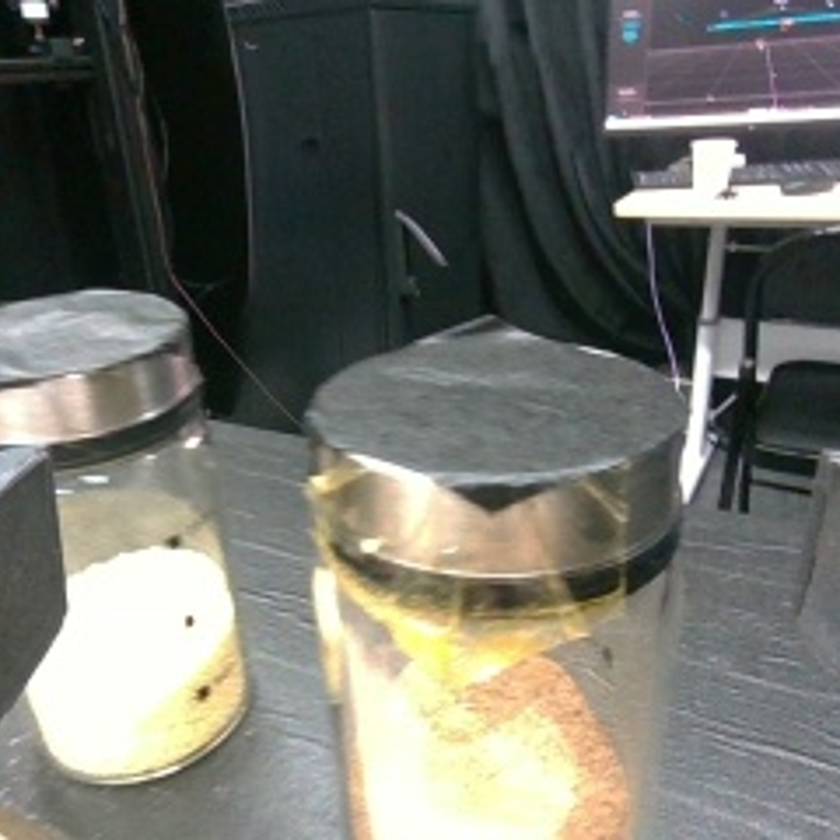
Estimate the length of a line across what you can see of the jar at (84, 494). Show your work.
Physical span ≈ 11.6 cm
Edges: (43, 300), (146, 780)
Span in pixels = √((146 − 43)² + (780 − 300)²) = 491 px
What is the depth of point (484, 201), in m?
2.180
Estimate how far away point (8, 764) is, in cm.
19.2
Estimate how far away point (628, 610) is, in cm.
9.9
